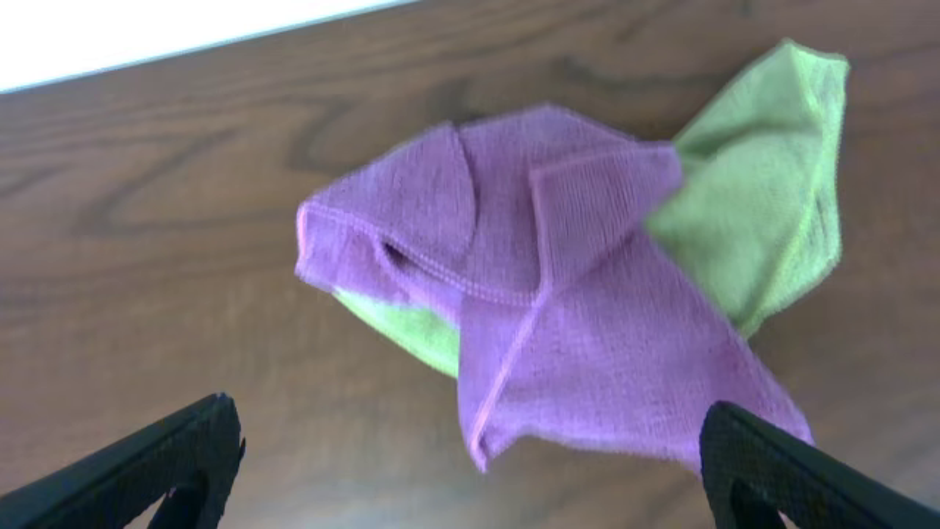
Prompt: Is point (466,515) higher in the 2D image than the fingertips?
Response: No.

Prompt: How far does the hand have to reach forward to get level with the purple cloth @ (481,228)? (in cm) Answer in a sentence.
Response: Depth-wise, along the approach, the purple cloth @ (481,228) lies in front of the fingers by 13.6 cm.

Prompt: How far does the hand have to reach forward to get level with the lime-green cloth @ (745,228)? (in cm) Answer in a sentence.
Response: Depth-wise, along the approach, the lime-green cloth @ (745,228) lies in front of the fingers by 13.2 cm.

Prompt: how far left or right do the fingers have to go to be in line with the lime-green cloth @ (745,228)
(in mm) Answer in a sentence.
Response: Seen from the wrist camera, the lime-green cloth @ (745,228) is offset from the fingertips by 127 mm to the right.

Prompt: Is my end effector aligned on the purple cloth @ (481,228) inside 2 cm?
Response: Yes

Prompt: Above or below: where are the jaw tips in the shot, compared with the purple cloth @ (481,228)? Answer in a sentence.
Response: In the shot, the jaw tips are below the purple cloth @ (481,228).

